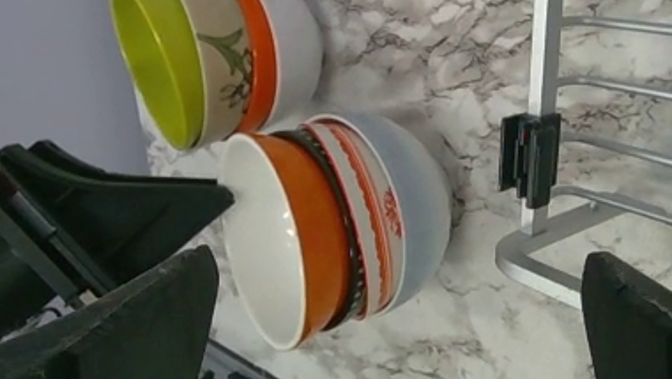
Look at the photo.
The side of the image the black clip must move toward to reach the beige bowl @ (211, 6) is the left.
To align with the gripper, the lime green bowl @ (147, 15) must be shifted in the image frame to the right.
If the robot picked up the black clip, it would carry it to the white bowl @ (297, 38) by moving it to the left in the frame.
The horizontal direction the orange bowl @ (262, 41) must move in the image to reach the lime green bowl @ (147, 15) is left.
